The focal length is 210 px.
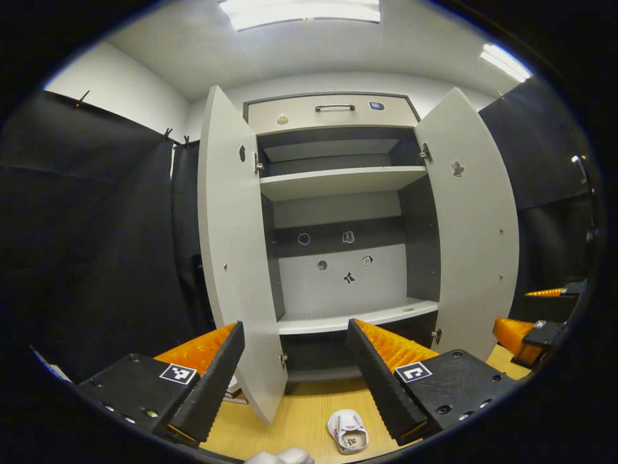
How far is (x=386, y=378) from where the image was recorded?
6.7 centimetres

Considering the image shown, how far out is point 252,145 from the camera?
1.546 ft

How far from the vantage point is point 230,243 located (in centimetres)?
29.2

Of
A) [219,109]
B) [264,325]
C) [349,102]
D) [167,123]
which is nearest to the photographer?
[219,109]

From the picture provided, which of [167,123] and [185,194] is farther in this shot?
[167,123]

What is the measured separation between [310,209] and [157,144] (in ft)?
3.12

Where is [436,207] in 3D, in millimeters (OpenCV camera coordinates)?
(360, -80, 495)

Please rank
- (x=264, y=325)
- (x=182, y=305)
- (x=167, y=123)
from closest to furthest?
(x=264, y=325) → (x=182, y=305) → (x=167, y=123)

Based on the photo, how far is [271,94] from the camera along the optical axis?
1532mm

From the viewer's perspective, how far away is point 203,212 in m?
0.23

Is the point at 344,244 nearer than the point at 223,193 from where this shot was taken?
No

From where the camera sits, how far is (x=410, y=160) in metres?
0.59

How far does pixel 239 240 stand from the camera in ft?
1.09

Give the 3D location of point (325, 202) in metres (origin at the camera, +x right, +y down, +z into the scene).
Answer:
(0.063, -0.126, 0.767)

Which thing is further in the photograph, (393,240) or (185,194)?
(185,194)

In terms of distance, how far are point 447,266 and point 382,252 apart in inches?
12.39

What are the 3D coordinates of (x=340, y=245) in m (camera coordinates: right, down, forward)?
(0.120, 0.056, 0.762)

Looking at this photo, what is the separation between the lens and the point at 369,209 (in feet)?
2.52

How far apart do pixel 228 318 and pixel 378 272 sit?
0.64 meters

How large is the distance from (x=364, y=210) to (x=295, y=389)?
80.1cm

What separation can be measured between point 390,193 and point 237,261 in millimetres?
681

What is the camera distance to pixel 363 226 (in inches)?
30.14

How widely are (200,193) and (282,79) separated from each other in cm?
217.2
